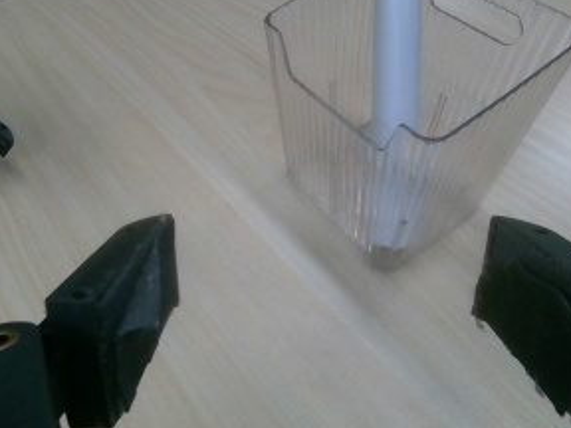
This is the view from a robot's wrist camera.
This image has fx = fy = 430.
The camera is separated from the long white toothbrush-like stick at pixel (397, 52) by 21.0 centimetres.
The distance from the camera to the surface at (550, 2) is 39.4 centimetres.
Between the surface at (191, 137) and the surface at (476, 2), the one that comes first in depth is the surface at (476, 2).
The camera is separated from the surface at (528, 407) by 19.7 centimetres.
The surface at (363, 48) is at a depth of 25.4 centimetres.
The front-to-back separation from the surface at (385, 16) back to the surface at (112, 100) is 12.8 centimetres.
